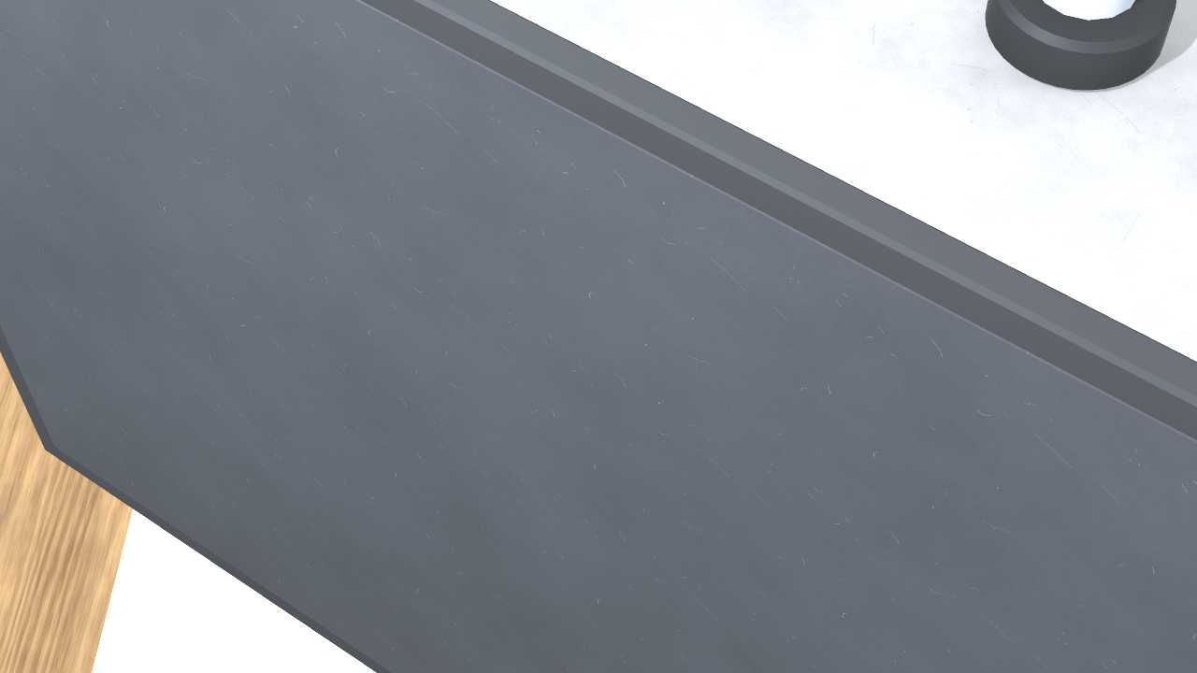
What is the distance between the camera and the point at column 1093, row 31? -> about 990 millimetres
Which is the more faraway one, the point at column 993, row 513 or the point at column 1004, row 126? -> the point at column 1004, row 126
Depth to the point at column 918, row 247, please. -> about 330 millimetres
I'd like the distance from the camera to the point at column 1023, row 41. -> about 1001 millimetres
